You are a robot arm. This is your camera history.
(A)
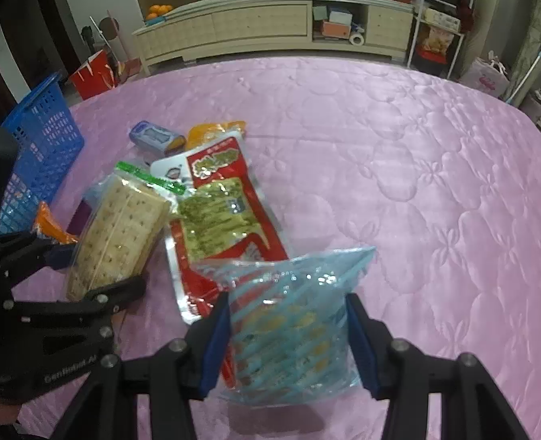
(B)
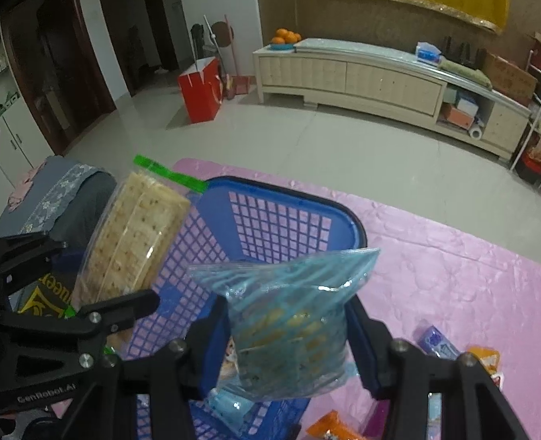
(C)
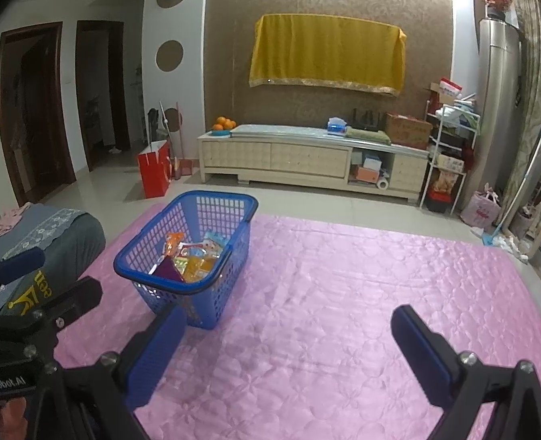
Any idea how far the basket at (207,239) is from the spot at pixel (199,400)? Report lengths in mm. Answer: 288
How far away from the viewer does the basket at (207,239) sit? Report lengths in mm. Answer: 458
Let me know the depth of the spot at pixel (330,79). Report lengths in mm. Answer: 1531
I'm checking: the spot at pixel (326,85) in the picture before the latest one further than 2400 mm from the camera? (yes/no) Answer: no
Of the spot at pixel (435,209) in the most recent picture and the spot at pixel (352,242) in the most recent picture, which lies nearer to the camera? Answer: spot at pixel (352,242) in the most recent picture
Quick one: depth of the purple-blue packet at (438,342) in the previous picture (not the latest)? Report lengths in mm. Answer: 200
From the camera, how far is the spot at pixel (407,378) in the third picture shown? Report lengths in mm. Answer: 264
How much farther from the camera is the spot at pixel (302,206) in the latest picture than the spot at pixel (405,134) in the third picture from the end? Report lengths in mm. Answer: 1335
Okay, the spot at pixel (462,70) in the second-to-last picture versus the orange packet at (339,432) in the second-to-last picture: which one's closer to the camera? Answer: orange packet at (339,432) in the second-to-last picture
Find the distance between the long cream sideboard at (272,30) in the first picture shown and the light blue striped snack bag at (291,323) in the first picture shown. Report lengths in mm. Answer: 1484
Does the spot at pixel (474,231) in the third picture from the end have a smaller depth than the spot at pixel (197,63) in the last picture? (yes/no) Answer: yes
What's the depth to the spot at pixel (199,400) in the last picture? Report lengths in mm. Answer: 253
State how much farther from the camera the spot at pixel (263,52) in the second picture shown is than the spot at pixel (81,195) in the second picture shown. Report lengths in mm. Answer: 685
